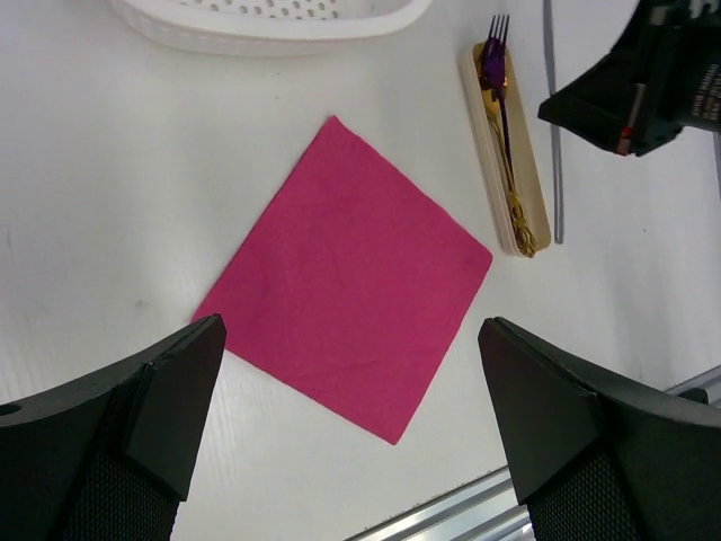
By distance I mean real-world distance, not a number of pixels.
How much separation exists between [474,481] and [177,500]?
0.368 metres

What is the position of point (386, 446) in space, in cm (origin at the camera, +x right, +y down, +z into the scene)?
(2.2, 14.8, 37.6)

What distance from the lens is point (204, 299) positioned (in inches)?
12.38

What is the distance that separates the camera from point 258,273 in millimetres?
330

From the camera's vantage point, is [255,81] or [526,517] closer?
[255,81]

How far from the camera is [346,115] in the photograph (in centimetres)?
36.4

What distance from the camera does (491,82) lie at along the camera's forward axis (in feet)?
1.320

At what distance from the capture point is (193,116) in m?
0.314

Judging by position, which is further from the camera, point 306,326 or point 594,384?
point 306,326

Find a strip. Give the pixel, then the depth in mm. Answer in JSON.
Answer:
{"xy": [558, 192], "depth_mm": 465}

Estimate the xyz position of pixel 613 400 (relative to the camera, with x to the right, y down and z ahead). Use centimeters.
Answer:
(4.5, 2.3, 7.8)

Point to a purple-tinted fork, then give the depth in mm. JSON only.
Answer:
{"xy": [495, 56], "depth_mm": 400}

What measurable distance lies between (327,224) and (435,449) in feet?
0.729

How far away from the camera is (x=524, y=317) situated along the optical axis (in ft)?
1.450

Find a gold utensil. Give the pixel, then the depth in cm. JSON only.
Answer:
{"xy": [514, 192], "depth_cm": 42.4}

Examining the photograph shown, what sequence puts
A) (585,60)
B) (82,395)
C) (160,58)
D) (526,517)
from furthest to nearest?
1. (585,60)
2. (526,517)
3. (160,58)
4. (82,395)

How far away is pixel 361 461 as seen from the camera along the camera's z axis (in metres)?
0.366

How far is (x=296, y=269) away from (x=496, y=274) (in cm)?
19.9

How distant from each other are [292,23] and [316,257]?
6.41 inches

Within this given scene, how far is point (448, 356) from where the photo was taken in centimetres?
40.3
